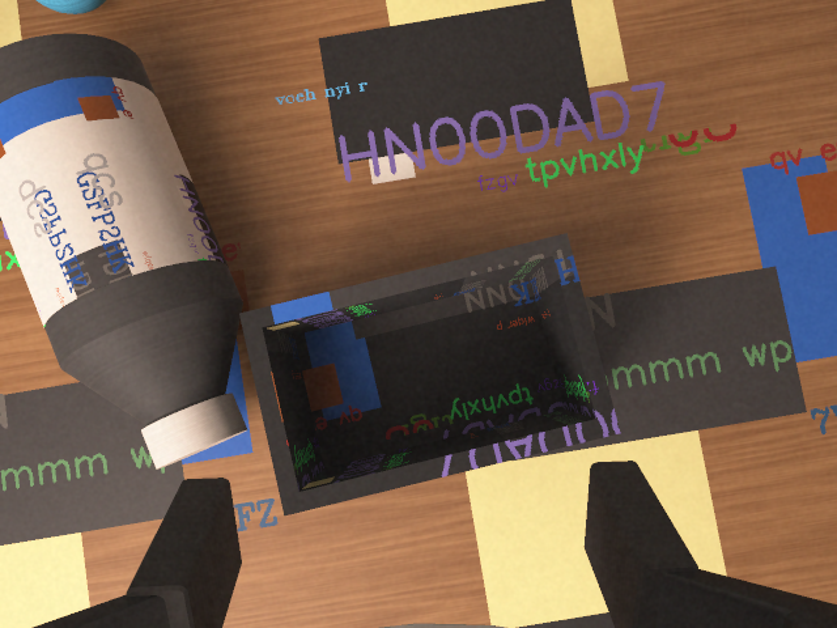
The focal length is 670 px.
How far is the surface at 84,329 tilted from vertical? 73°
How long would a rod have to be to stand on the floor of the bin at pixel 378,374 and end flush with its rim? 1.8 inches
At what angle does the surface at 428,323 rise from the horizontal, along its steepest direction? 0°
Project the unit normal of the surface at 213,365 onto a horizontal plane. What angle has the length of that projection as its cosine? 23°
